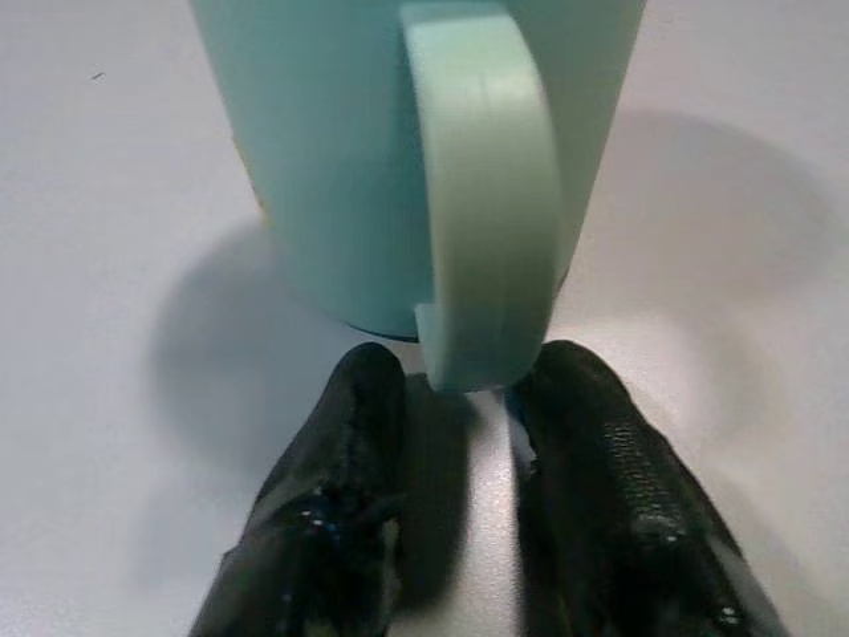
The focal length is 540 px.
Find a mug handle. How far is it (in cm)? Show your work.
Location: (479, 199)
Endpoints: (427, 201), (558, 195)
Size in the image = √((558 − 427)² + (201 − 195)²) = 131 px
True size ≈ 1.3 cm
Distance from the camera = focal length × true size ÷ size in the image = 540 × 1.3 ÷ 131 = 5.4 cm
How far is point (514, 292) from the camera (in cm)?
5.7
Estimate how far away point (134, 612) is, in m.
0.088
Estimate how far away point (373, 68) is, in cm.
6.6
